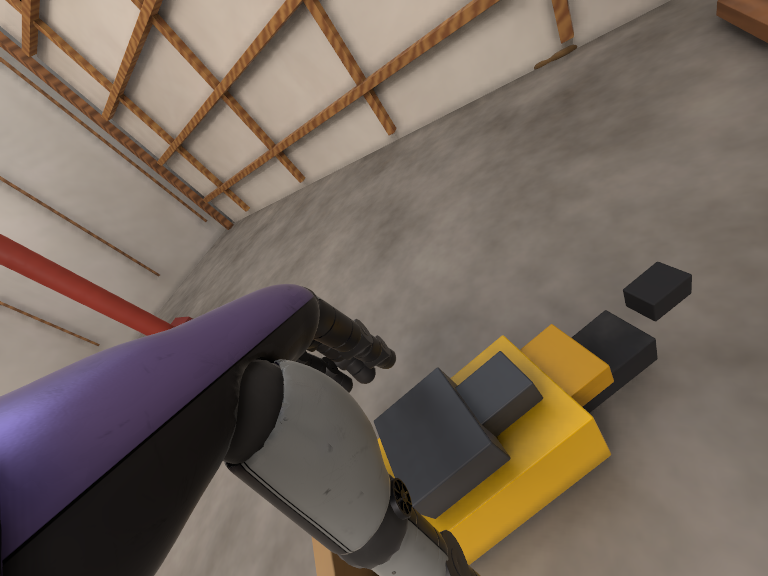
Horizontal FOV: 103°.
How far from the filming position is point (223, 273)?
72.20 inches

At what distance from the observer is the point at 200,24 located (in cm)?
132.6

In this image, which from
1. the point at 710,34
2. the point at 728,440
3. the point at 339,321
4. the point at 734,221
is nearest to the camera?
the point at 339,321

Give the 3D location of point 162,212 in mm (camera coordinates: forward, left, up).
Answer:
(2303, 1659, 565)

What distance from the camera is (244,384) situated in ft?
0.374

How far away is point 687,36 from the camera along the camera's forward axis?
2.365 ft

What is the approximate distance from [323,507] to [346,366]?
21.7 cm

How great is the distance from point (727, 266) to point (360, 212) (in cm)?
100.4

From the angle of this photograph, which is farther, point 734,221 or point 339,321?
point 734,221

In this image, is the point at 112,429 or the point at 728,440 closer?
the point at 112,429

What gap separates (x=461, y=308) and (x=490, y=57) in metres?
0.996

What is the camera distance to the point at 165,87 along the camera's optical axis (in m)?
1.665

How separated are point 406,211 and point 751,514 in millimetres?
889

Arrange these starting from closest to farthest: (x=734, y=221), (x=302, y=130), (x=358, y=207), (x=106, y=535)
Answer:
(x=106, y=535), (x=734, y=221), (x=358, y=207), (x=302, y=130)

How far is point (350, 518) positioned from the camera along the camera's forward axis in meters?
0.125

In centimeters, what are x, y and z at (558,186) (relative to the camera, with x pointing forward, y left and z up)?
(67.3, -38.2, 22.2)

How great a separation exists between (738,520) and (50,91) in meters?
3.235

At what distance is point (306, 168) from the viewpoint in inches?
71.32

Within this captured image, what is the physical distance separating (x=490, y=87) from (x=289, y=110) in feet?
3.131

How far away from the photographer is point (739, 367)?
0.345m

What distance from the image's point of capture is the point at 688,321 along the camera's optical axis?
1.301 feet

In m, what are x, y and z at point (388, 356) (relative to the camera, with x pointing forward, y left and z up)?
(0.316, -0.005, -0.070)

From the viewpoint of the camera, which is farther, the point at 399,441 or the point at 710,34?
the point at 710,34
